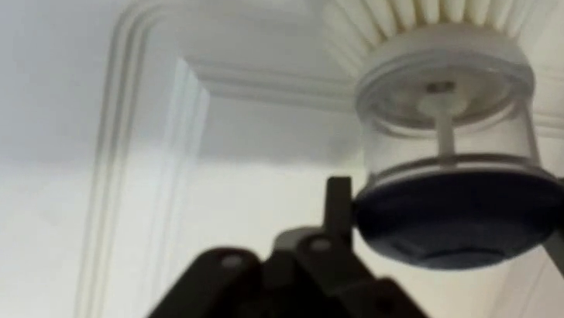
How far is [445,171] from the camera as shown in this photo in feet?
0.426

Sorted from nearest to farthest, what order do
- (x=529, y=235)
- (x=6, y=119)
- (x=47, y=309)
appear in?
(x=529, y=235)
(x=6, y=119)
(x=47, y=309)

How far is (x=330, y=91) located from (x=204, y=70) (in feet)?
0.137

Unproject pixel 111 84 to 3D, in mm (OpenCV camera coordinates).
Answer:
(-47, -21, 165)

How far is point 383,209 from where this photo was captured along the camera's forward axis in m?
0.137

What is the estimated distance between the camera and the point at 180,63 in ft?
0.552

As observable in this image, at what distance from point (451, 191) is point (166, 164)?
0.089 metres

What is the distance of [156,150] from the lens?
17.7 cm

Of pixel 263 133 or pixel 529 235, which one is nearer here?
pixel 529 235

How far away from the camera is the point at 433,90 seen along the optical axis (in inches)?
5.67

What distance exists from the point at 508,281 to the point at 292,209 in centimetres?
12.4

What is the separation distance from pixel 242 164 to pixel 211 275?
0.077 metres

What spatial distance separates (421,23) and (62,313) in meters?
0.142

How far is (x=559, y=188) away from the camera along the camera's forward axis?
13.7 cm

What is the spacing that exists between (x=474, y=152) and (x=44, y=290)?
5.35 inches

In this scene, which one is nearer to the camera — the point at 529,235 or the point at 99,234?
the point at 529,235

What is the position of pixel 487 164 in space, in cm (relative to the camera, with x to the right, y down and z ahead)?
(4.9, 0.1, 13.1)

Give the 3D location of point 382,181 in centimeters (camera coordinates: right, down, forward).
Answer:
(2.5, 0.6, 13.8)

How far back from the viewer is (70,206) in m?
0.176

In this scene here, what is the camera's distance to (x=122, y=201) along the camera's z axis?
0.180 meters

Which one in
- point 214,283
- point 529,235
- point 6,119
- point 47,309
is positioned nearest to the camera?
point 214,283

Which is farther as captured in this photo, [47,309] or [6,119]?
[47,309]

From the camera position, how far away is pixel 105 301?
0.632ft
